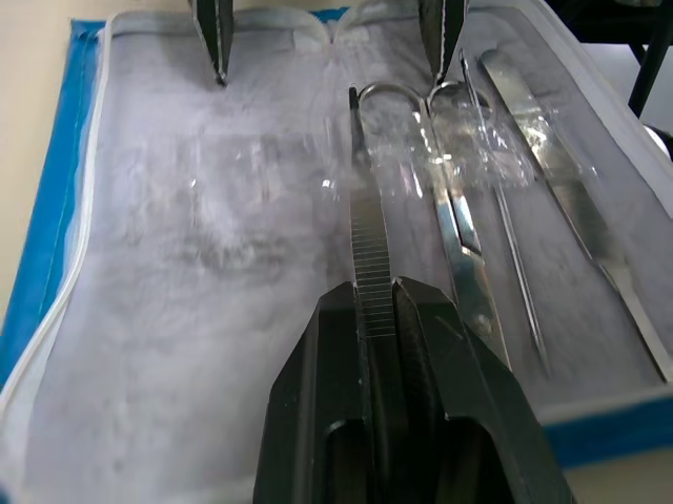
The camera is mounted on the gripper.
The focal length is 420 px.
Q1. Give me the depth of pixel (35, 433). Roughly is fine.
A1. 88 millimeters

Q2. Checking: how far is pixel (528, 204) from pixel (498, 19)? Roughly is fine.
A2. 88 millimeters

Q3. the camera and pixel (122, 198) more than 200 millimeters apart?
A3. nope

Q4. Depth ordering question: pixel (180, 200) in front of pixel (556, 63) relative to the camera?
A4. yep

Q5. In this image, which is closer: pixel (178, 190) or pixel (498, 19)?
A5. pixel (178, 190)

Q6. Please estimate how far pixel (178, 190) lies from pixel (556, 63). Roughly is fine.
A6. 137 millimeters

